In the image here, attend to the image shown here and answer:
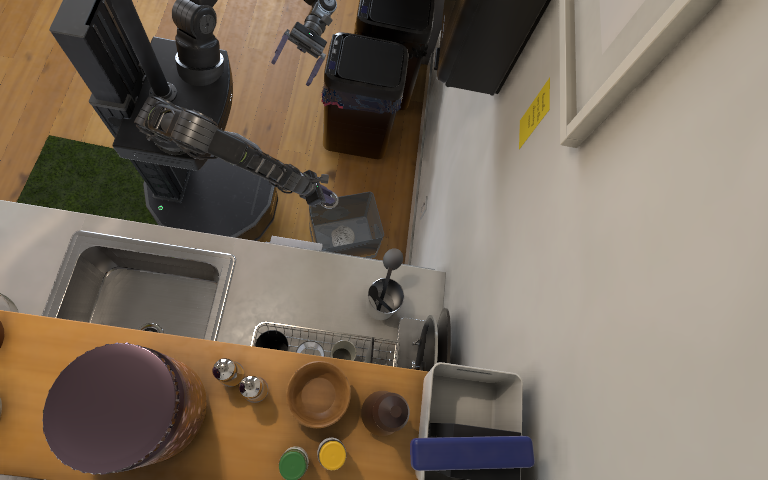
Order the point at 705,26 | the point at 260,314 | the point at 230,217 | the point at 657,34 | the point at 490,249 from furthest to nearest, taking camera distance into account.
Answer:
the point at 230,217, the point at 260,314, the point at 490,249, the point at 657,34, the point at 705,26

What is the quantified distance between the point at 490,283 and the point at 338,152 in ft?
5.807

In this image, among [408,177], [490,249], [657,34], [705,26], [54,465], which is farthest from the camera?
[408,177]

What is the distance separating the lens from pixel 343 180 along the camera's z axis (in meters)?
2.670

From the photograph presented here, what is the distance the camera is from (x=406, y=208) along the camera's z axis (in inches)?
104.85

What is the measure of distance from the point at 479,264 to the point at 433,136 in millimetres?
1268

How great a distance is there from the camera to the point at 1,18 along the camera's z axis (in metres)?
2.732

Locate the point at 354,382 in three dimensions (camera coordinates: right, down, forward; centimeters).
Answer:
(-5.1, 24.7, 85.1)

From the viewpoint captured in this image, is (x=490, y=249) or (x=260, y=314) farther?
(x=260, y=314)

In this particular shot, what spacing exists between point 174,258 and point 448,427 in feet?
3.583

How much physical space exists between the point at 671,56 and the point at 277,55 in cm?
119.4

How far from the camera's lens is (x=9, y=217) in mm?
1470

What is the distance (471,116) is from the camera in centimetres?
160.7

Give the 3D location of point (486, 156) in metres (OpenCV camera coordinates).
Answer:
(0.279, -0.227, 1.339)

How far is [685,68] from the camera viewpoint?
0.551m

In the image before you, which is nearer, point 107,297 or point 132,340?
point 132,340

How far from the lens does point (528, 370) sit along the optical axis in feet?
2.747

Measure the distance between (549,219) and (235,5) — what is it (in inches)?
110.16

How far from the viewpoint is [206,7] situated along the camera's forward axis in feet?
5.108

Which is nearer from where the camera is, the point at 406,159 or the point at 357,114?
the point at 357,114

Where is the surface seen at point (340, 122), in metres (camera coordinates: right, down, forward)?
(-0.216, -0.584, 2.446)

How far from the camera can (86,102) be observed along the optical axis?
2.626 meters

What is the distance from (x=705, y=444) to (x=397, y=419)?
0.382 m
